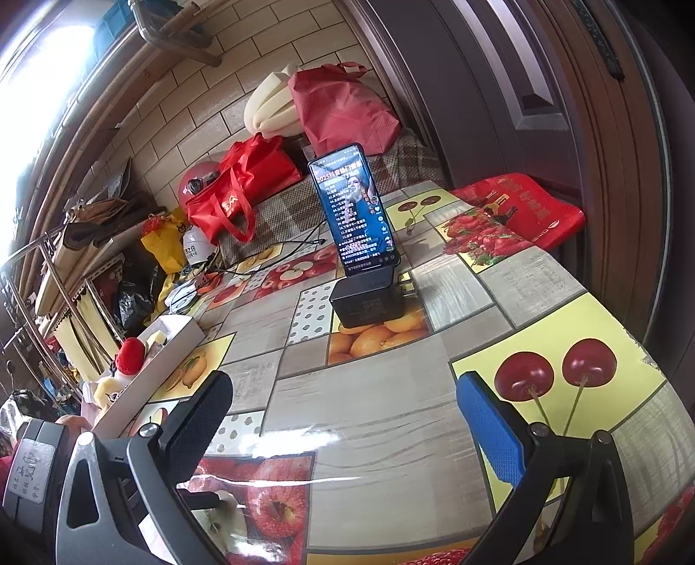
### Sorting detections by x descending, would the white box at (174, 343) come after or before an object sitting exactly at the image centre?
after

### Dragging the white box at (174, 343) to the right in the image: toward the centre or away from the centre?
toward the centre

### Ranked by vertical place in the image, with rank 1 nearest the top edge, which of the black charger block at (370, 299) or the lit phone at (356, 209) has the lower-numbered rank?
the lit phone

### If fog creeps into the image from the bottom edge, which of the lit phone at (356, 209) or the black charger block at (370, 299) is swallowed first?
the black charger block

